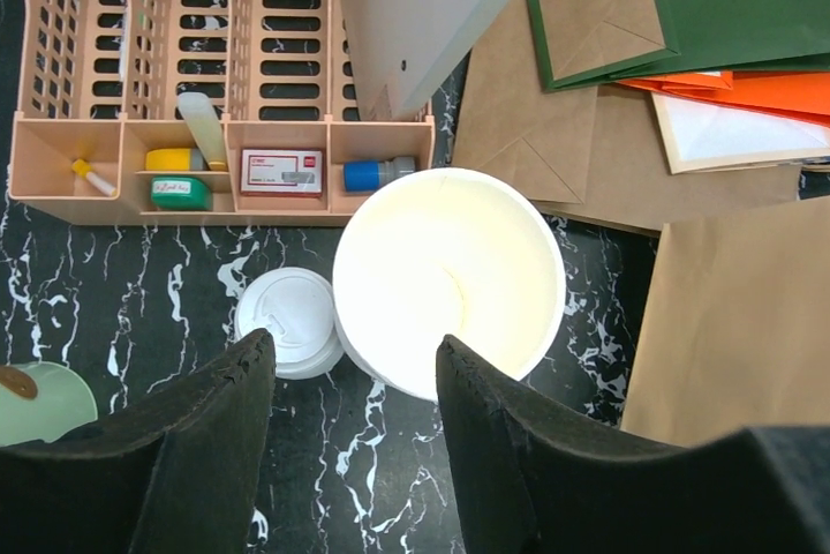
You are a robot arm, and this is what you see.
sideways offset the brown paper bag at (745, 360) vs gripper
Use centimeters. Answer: right 23.5 cm
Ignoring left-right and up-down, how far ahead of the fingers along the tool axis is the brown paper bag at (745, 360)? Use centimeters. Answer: around 7.2 cm
